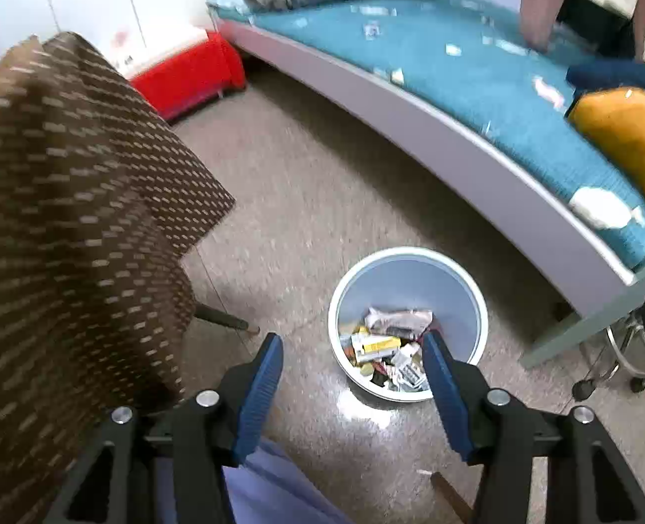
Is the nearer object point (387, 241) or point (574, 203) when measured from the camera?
point (574, 203)

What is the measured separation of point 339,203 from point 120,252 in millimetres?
781

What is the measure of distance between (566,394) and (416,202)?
27.01 inches

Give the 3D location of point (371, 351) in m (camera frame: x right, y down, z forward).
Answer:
(0.092, 0.172, 0.566)

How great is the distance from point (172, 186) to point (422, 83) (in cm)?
45.8

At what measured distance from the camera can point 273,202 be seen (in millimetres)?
918

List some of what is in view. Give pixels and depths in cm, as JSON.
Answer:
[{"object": "teal knitted cover", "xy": [488, 93], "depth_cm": 43.6}, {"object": "round pale-blue plastic waste bin", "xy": [468, 297], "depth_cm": 46.3}, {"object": "speckled grey floor", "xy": [309, 187], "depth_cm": 93.3}]

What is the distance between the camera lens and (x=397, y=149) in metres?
0.987

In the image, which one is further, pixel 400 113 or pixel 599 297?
pixel 400 113

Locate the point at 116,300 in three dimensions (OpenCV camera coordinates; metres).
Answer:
(-0.110, 0.020, 0.135)

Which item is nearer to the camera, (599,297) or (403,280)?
(599,297)

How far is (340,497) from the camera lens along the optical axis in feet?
1.647

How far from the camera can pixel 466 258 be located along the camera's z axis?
2.457ft

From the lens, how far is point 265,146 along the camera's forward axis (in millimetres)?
1069

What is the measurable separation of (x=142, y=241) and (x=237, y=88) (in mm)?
1522

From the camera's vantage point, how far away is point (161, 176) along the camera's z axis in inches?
11.75

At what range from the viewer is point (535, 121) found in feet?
1.257

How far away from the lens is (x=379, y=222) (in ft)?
2.744
